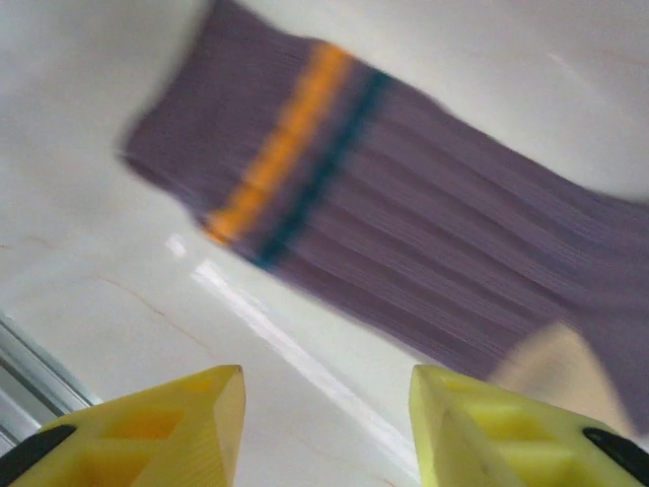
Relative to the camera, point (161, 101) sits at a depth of 17cm.
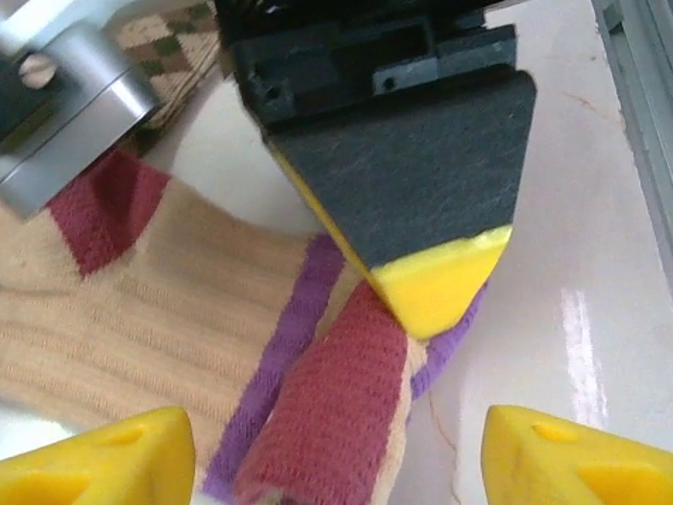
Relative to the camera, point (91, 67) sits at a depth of 11cm.
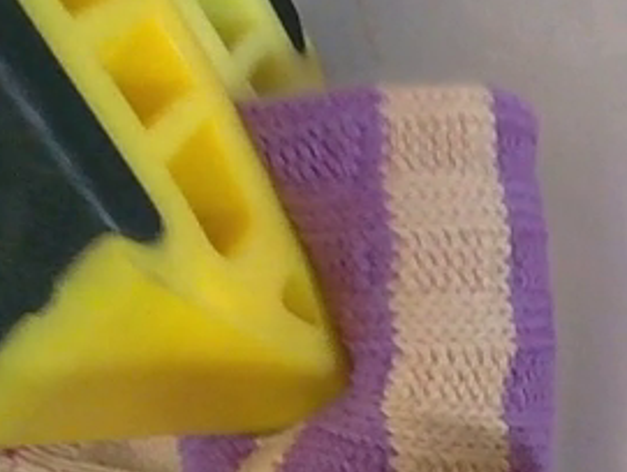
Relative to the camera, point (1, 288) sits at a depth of 8cm.
